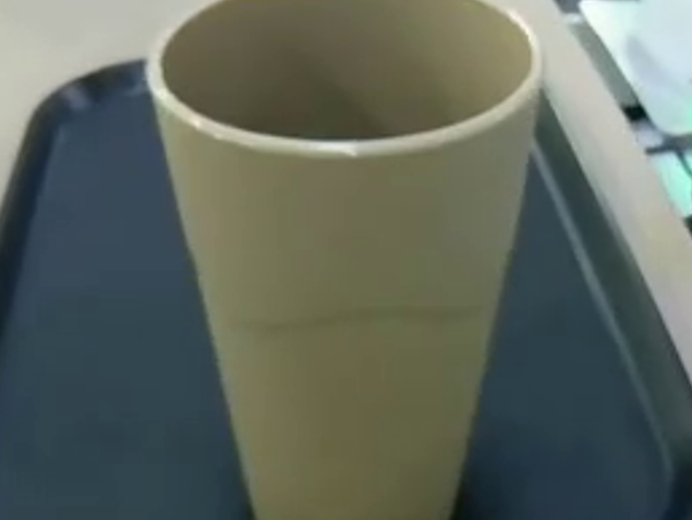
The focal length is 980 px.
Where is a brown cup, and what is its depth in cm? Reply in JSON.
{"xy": [350, 266], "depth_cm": 19.5}
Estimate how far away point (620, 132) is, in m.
0.462
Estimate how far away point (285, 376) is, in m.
0.225
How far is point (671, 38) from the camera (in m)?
0.735
